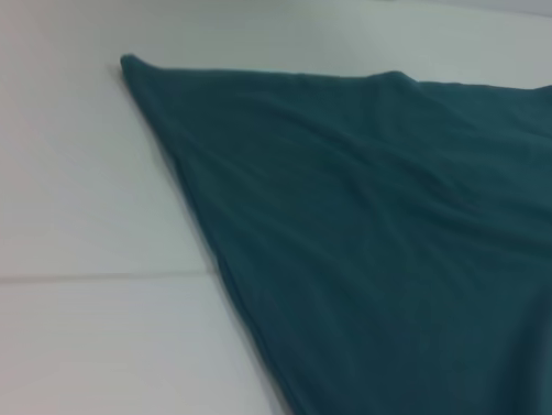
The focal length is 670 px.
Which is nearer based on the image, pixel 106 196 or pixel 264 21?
pixel 106 196

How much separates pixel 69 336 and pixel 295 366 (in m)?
0.115

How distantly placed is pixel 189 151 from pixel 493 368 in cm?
25.2

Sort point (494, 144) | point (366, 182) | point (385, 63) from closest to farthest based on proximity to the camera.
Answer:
1. point (366, 182)
2. point (494, 144)
3. point (385, 63)

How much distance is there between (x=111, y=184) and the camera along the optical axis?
44.9 centimetres

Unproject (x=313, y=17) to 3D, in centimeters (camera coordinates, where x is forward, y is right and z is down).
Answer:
(84.2, 4.8, -24.0)

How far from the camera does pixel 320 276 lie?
415 mm

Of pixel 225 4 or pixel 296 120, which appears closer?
pixel 296 120

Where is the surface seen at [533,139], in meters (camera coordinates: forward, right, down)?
(0.662, 0.251, -0.067)

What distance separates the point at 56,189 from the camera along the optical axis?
1.410ft

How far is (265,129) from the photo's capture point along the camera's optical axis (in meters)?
0.556

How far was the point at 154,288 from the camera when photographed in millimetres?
378

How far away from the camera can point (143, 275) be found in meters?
0.384

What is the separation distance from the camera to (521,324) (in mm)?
425

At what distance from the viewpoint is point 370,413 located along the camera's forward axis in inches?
13.16

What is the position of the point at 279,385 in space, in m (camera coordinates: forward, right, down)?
(0.343, 0.002, 0.090)

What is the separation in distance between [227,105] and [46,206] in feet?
0.682

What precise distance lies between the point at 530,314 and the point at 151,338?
0.243 m

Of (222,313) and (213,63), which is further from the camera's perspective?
(213,63)

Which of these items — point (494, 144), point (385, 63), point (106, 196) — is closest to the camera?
point (106, 196)

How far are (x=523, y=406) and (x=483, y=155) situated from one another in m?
0.294

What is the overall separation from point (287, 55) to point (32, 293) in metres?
0.440

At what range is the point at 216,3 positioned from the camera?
31.45 inches
